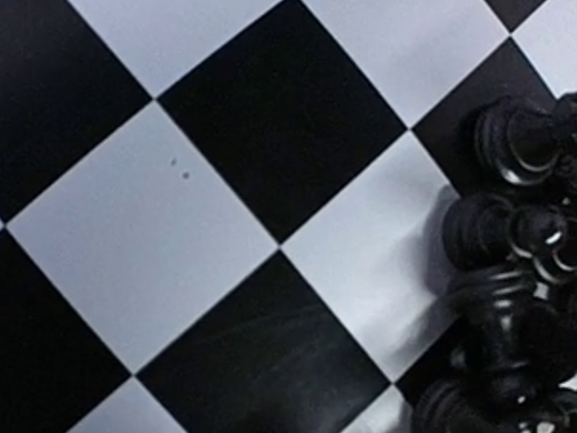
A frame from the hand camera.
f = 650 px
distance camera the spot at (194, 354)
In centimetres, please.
10.3
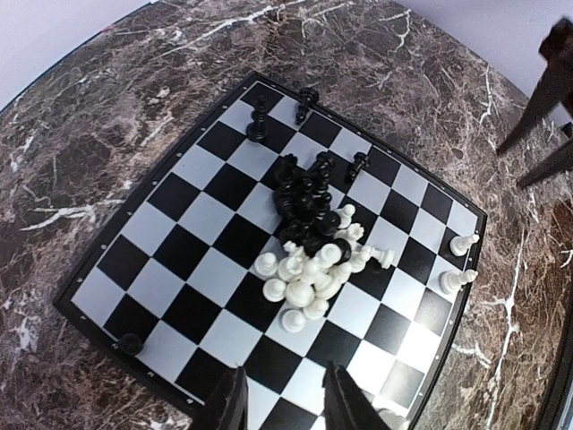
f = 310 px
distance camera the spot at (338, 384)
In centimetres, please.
7.7
